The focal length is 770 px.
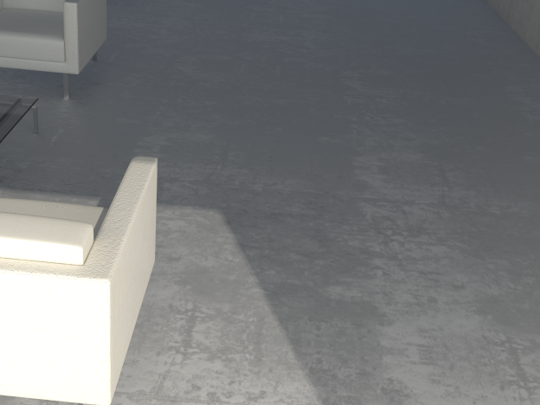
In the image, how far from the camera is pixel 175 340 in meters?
2.74

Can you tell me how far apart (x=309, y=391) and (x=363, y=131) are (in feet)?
7.92

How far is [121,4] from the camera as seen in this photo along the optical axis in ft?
22.6

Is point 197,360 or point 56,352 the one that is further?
point 197,360

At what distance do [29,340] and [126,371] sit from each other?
1.77 feet

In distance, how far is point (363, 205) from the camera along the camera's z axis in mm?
3822

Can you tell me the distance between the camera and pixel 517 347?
291 cm

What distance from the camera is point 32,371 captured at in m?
2.15

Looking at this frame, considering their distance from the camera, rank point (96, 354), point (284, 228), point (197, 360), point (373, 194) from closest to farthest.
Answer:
point (96, 354) < point (197, 360) < point (284, 228) < point (373, 194)

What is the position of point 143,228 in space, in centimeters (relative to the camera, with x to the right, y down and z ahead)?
(-42, 8, 251)

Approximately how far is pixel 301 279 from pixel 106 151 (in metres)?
1.49

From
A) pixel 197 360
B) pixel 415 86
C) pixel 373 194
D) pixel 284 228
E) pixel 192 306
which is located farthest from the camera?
pixel 415 86

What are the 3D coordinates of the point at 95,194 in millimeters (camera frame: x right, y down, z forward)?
(-840, -40, 3665)

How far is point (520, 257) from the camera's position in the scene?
351cm

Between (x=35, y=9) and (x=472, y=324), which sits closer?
(x=472, y=324)

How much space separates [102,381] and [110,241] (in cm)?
40

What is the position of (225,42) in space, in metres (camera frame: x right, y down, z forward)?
(-0.36, -1.27, 6.11)

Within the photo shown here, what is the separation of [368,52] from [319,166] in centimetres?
232

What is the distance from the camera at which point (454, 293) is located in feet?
10.5

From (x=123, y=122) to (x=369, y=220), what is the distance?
165 cm

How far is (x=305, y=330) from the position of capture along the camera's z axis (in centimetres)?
287

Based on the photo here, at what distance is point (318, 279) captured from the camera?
3185 millimetres

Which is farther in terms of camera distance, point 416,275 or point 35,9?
point 35,9
